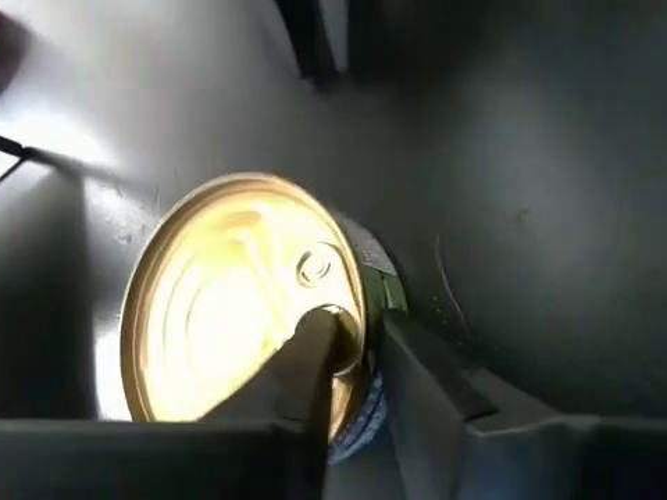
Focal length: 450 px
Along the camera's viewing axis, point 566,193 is 4.3 inches out.
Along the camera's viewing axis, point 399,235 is 5.0 inches out.
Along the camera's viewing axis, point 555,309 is 4.2 inches out.
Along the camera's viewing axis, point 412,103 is 5.3 inches out.
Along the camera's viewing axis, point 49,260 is 8.4 inches out.
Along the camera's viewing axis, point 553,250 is 4.3 inches out.
